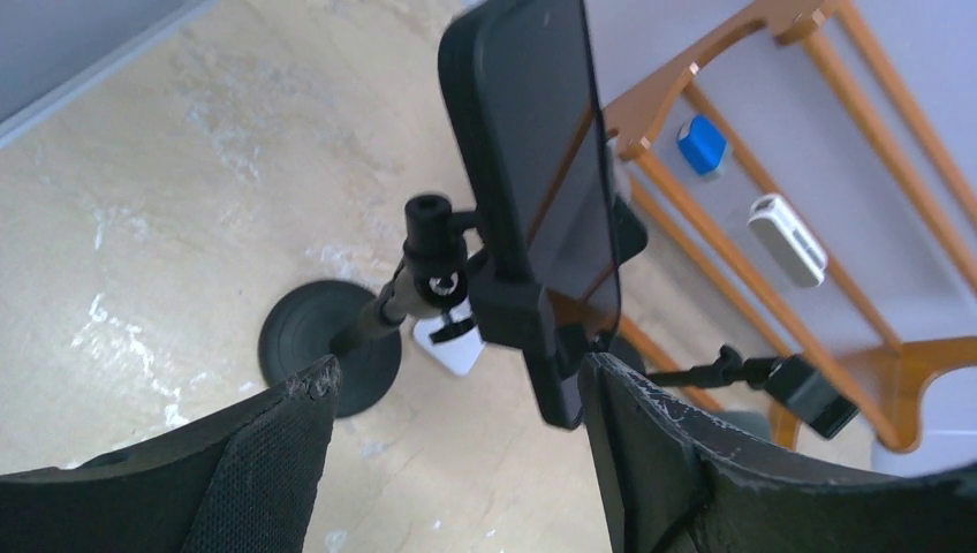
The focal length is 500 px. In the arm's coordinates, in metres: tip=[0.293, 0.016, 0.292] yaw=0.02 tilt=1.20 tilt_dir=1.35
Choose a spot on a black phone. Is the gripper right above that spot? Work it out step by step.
Black phone: pixel (514, 52)
Spot straight below the gripper: (287, 407)
Error right in the picture: about -0.019 m (measured parallel to the ground, though from here the point appears right of the landing spot)
Error up in the picture: about 0.066 m
Picture right, in the arm's axes = (cos(yaw), sin(yaw)) = (cos(0.02), sin(0.02)) = (1.000, 0.020)
Picture up, in the arm's axes = (-sin(yaw), cos(yaw)) = (-0.020, 1.000)
Move = error right * picture right + error up * picture up = -0.019 * (1.000, 0.020) + 0.066 * (-0.020, 1.000) = (-0.020, 0.066) m
Goal = tip + move = (0.293, 0.016) + (-0.020, 0.066) = (0.273, 0.082) m
Distance to move = sqrt((-0.020)^2 + 0.066^2) = 0.069 m
Lined up (within 0.02 m)? 0.069 >= 0.02, so no
